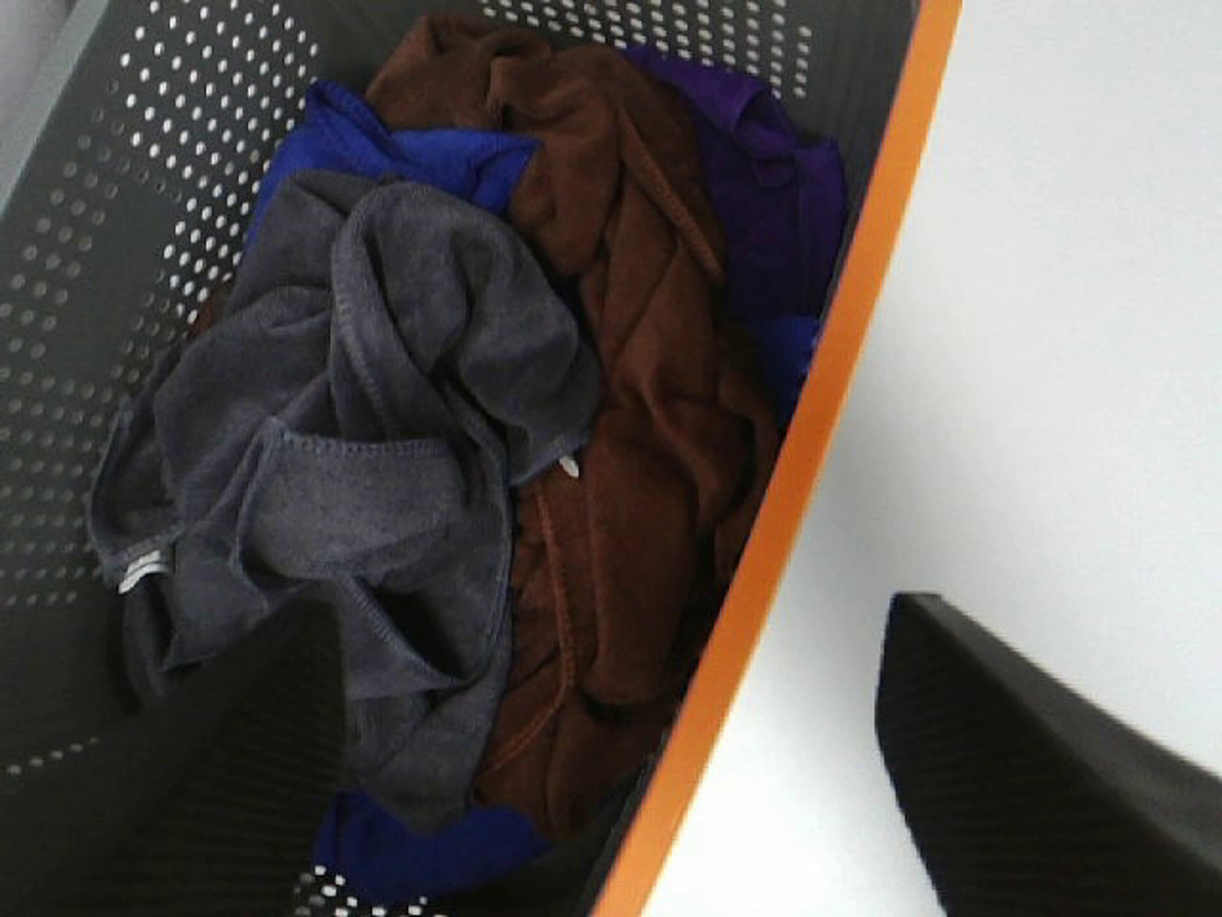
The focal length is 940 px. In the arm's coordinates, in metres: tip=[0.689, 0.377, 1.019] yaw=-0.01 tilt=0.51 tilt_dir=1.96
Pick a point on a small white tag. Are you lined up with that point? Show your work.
Small white tag: pixel (138, 568)
Spot straight below the gripper: (723, 571)
Error right in the picture ≈ -0.230 m
Error up in the picture ≈ -0.005 m
Picture right, in the arm's axes = (cos(yaw), sin(yaw)) = (cos(-0.01), sin(-0.01)) = (1.000, -0.010)
Picture up, in the arm's axes = (-sin(yaw), cos(yaw)) = (0.010, 1.000)
Move = error right × picture right + error up × picture up = -0.230 × (1.000, -0.010) + (-0.005) × (0.010, 1.000) = (-0.230, -0.003) m
Target = tip + move = (0.689, 0.377) + (-0.230, -0.003) = (0.459, 0.374) m
Length of the move = √((-0.230)² + (-0.003)²) = 0.230 m
Lined up (within 0.02 m)? 0.230 ≥ 0.02, so no
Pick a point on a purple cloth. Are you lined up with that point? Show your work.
Purple cloth: pixel (774, 190)
Spot straight below the gripper: (723, 571)
Error right in the picture ≈ 0.016 m
Error up in the picture ≈ 0.154 m
Picture right, in the arm's axes = (cos(yaw), sin(yaw)) = (cos(-0.01), sin(-0.01)) = (1.000, -0.010)
Picture up, in the arm's axes = (-sin(yaw), cos(yaw)) = (0.010, 1.000)
Move = error right × picture right + error up × picture up = 0.016 × (1.000, -0.010) + 0.154 × (0.010, 1.000) = (0.018, 0.154) m
Target = tip + move = (0.689, 0.377) + (0.018, 0.154) = (0.707, 0.531) m
Length of the move = √(0.018² + 0.154²) = 0.155 m
Lined up (within 0.02 m)? 0.155 ≥ 0.02, so no
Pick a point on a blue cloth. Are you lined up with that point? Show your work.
Blue cloth: pixel (356, 134)
Spot straight below the gripper: (723, 571)
Error right in the picture ≈ -0.146 m
Error up in the picture ≈ 0.167 m
Picture right, in the arm's axes = (cos(yaw), sin(yaw)) = (cos(-0.01), sin(-0.01)) = (1.000, -0.010)
Picture up, in the arm's axes = (-sin(yaw), cos(yaw)) = (0.010, 1.000)
Move = error right × picture right + error up × picture up = -0.146 × (1.000, -0.010) + 0.167 × (0.010, 1.000) = (-0.144, 0.168) m
Target = tip + move = (0.689, 0.377) + (-0.144, 0.168) = (0.545, 0.545) m
Length of the move = √((-0.144)² + 0.168²) = 0.221 m
Lined up (within 0.02 m)? 0.221 ≥ 0.02, so no
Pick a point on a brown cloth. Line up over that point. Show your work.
Brown cloth: pixel (640, 384)
Spot straight below the gripper: (723, 571)
Error right in the picture ≈ -0.029 m
Error up in the picture ≈ 0.065 m
Picture right, in the arm's axes = (cos(yaw), sin(yaw)) = (cos(-0.01), sin(-0.01)) = (1.000, -0.010)
Picture up, in the arm's axes = (-sin(yaw), cos(yaw)) = (0.010, 1.000)
Move = error right × picture right + error up × picture up = -0.029 × (1.000, -0.010) + 0.065 × (0.010, 1.000) = (-0.028, 0.065) m
Target = tip + move = (0.689, 0.377) + (-0.028, 0.065) = (0.661, 0.442) m
Length of the move = √((-0.028)² + 0.065²) = 0.071 m
Lined up before the move (within 0.02 m)? 0.071 ≥ 0.02, so no
